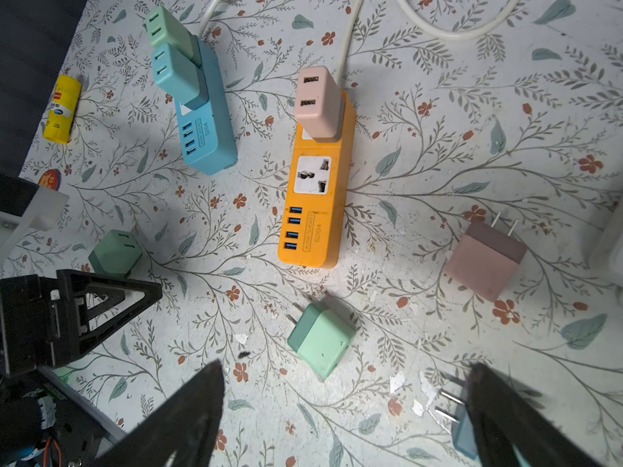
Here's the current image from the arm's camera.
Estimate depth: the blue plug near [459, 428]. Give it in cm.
about 18.2 cm
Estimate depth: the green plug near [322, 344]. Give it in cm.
about 21.8 cm
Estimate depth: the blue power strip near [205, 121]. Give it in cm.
about 29.3 cm
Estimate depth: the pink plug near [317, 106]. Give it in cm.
about 20.0 cm
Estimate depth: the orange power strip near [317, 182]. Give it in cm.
about 23.9 cm
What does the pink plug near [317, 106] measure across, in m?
about 0.041 m
